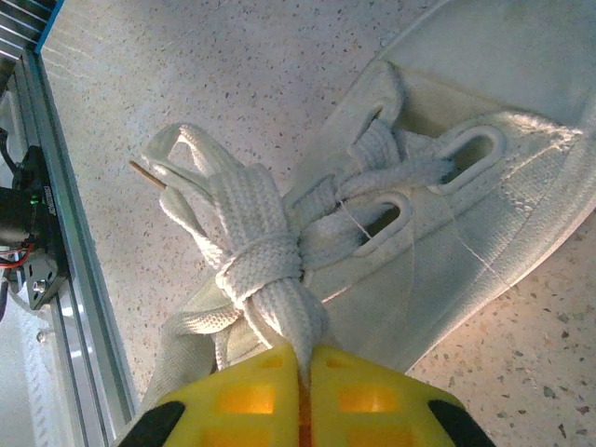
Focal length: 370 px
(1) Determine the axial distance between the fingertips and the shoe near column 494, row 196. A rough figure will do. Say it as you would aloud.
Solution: three centimetres
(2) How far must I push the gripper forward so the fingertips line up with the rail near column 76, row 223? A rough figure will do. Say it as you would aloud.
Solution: twenty-six centimetres
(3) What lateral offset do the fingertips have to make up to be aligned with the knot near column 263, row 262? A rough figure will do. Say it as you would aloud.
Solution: left: one centimetre
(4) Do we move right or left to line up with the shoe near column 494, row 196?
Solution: right
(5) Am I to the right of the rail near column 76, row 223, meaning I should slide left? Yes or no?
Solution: yes
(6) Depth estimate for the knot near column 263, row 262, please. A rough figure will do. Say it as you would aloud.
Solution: ten centimetres
